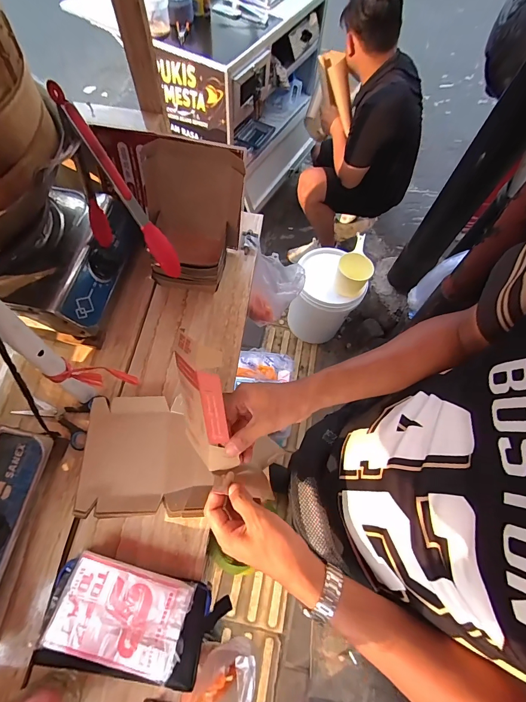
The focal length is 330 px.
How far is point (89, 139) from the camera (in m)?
0.47
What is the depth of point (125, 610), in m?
0.43
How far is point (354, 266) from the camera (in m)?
1.27
